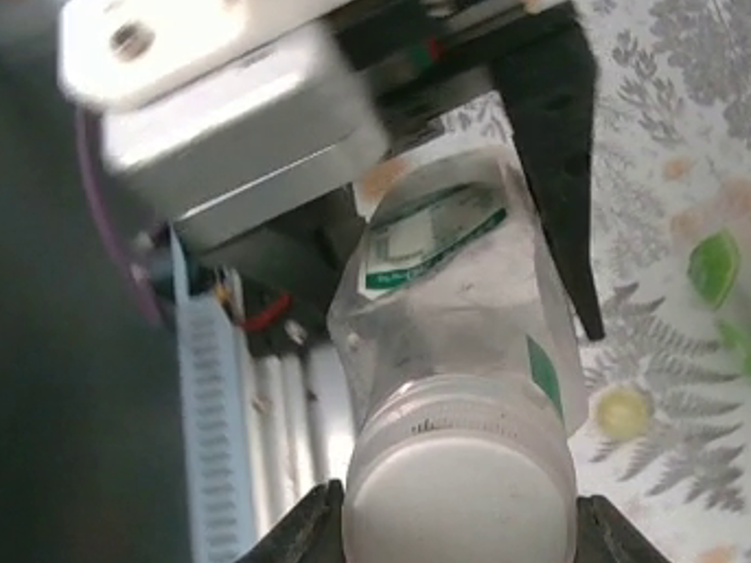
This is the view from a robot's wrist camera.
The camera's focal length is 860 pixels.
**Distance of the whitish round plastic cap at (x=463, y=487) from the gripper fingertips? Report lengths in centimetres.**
1.6 centimeters

